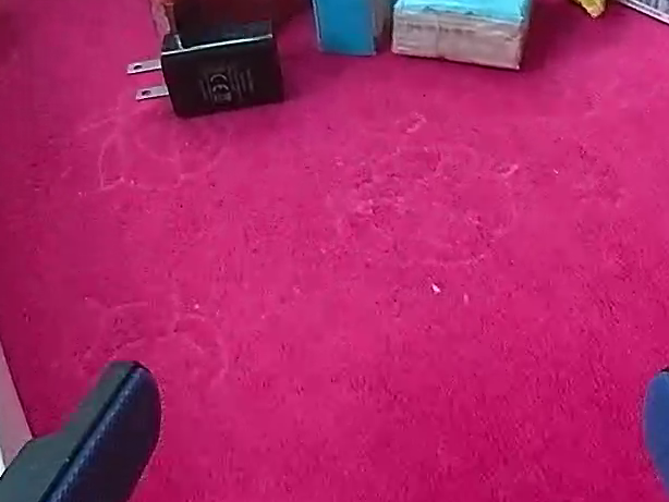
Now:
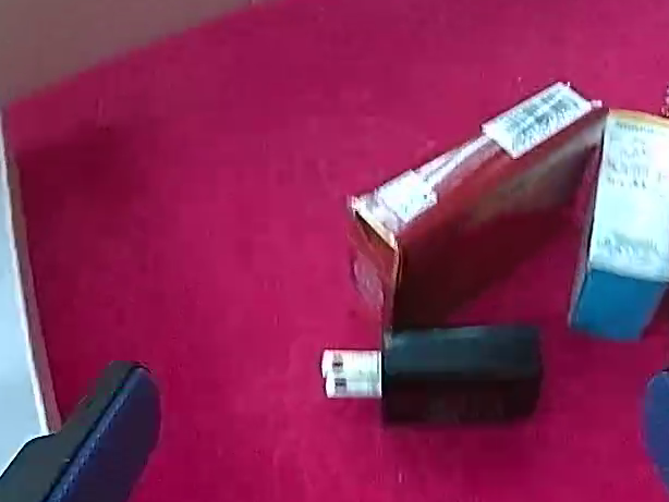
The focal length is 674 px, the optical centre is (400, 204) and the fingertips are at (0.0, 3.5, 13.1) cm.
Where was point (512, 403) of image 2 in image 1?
[259, 73]
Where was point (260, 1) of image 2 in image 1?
out of view
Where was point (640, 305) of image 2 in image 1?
[364, 19]
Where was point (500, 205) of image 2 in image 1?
out of view
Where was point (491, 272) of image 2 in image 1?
[259, 19]
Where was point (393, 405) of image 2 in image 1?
[176, 88]
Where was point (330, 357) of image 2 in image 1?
[132, 67]
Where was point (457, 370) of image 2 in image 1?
[210, 46]
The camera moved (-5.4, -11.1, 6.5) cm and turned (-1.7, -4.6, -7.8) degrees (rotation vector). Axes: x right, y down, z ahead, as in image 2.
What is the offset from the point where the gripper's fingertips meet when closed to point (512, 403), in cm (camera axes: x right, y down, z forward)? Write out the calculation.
Match in image 1: (259, 73)
Lens distortion: small
With the camera's turn undone = (259, 73) rotated by (1.7, 4.6, 7.8) degrees = (334, 40)
Parallax in y = 40 - 403 = -363 px
Pixels from centre = 40 - 204 = -164 px
Depth = (focal length × move down - pixels from centre × move ahead) / parallax = (674 × (-11.1) - (-164) × 6.5) / (-363) = (-7481.4 - (-1066)) / (-363) = -6415.4 / (-363) = 17.7 cm
Right of the camera ≈ 3.1 cm
Down from the camera ≈ 5.5 cm
Offset = (right, down, depth) - fingertips = (3.1, 5.5, 17.7) - (0.0, 3.5, 13.1) = (3.1, 2.0, 4.6) cm
Between the fingers? no
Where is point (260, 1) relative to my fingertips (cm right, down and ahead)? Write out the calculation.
Match in image 1: out of view, so can't triangulate
Estimated depth ≈ 33.2 cm
Right of the camera ≈ -7.2 cm
Down from the camera ≈ -10.5 cm
Offset = (right, down, depth) - fingertips = (-7.2, -10.5, 33.2) - (0.0, 3.5, 13.1) = (-7.2, -14.0, 20.1) cm
Between the fingers? no
